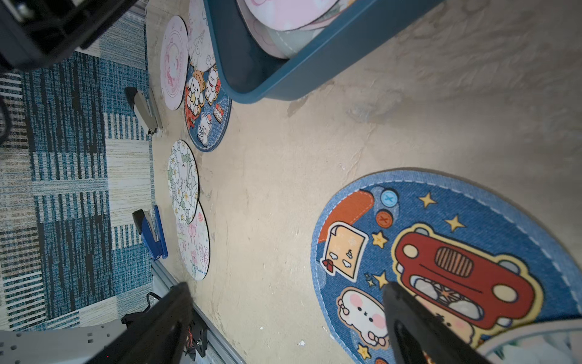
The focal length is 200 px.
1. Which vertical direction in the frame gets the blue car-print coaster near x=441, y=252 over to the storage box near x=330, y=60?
up
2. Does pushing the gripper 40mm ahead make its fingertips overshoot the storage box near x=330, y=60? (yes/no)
no
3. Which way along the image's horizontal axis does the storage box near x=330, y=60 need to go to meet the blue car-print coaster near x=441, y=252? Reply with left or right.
right
